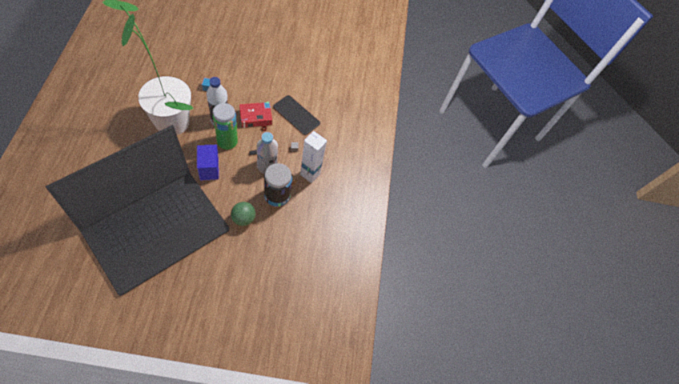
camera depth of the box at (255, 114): 1.49 meters.
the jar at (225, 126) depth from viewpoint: 1.34 meters.
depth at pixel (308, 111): 1.55 meters.
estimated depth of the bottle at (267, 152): 1.33 meters.
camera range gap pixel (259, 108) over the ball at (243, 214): 0.21 meters.
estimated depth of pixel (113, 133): 1.43 meters.
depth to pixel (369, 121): 1.57 meters.
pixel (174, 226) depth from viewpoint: 1.30 meters.
